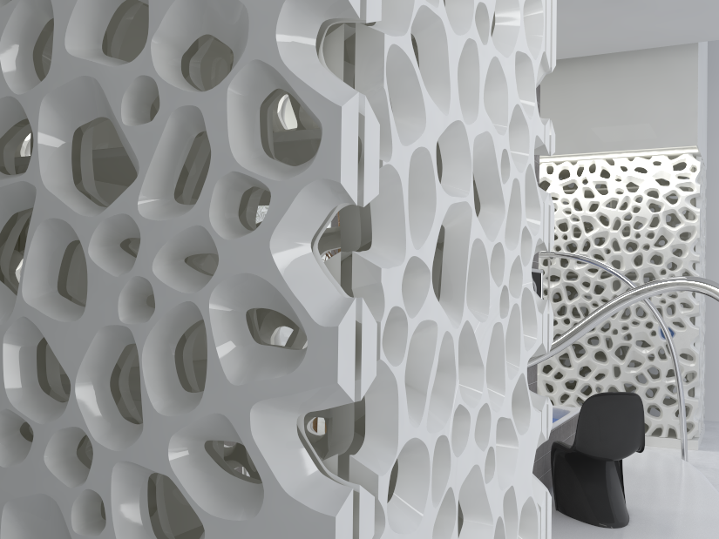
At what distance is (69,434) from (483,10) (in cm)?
116

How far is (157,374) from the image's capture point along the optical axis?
1218 mm

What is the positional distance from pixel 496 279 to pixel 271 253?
0.76 metres

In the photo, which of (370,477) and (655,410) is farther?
(655,410)

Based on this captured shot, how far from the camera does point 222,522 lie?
1.12 meters

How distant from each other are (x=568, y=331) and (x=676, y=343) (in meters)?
5.26

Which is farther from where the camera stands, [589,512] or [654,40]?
[654,40]

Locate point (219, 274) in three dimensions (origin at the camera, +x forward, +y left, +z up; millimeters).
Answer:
(1143, 206, -8)

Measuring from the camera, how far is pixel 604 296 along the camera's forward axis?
8.42 metres

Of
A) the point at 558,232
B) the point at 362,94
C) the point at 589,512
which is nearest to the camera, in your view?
the point at 362,94

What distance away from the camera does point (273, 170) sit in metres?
1.13

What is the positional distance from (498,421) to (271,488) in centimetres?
83

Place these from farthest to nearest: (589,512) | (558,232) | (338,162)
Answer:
(558,232) > (589,512) > (338,162)

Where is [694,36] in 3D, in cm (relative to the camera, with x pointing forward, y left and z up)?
(710, -309, 215)

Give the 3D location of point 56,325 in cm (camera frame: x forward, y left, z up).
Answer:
(129, 50, -9)

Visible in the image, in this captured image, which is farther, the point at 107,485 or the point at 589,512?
the point at 589,512

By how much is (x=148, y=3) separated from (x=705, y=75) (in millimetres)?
8877

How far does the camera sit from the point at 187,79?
1.34 metres

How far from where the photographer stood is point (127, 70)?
124 centimetres

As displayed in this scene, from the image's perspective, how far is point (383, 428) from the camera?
122cm

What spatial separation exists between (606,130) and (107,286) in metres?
7.62

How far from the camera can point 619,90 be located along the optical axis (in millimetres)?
8041

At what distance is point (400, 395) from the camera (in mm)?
1227
